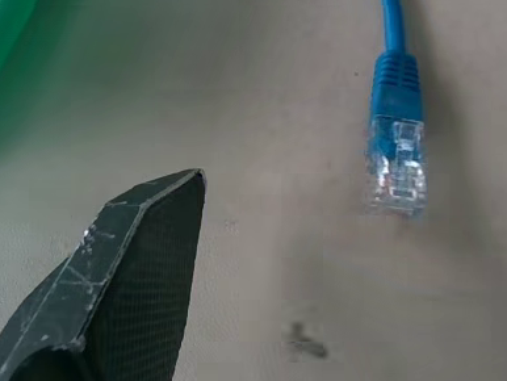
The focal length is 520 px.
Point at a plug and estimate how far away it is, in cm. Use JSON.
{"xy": [394, 145], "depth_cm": 11.8}
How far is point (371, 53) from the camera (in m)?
0.140
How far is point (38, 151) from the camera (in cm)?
13.4
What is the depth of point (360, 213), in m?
0.119
